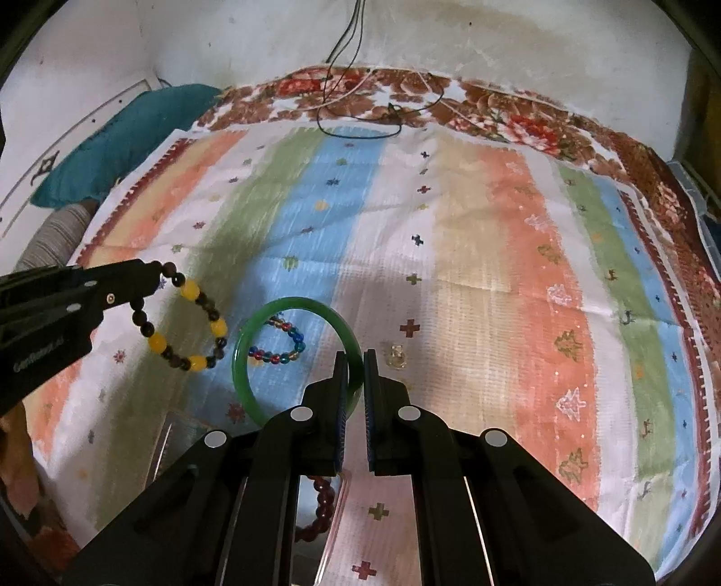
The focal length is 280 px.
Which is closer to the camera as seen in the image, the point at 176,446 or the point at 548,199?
the point at 176,446

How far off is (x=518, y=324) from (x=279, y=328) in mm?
249

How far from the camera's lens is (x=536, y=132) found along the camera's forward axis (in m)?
0.509

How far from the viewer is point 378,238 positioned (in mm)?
325

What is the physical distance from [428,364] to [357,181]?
0.296m

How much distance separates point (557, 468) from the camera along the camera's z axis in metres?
0.171

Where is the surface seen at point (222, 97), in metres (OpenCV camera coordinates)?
(-0.464, -0.666, 0.673)

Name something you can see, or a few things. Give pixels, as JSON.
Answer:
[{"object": "small multicoloured bead bracelet", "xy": [282, 345]}, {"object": "dark red bead bracelet", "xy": [322, 501]}]

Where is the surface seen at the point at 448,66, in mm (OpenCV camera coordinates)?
(259, -668, 578)

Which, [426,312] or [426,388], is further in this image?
[426,312]

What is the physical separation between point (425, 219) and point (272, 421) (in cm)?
31.8

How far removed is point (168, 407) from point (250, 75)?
1007 millimetres

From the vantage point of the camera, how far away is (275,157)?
1.516 ft

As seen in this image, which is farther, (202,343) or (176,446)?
(202,343)

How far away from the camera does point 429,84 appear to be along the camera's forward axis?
1.916 ft

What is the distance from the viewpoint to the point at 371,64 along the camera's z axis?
0.627 m

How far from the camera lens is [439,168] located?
41.8cm

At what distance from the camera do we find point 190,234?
35.7 centimetres
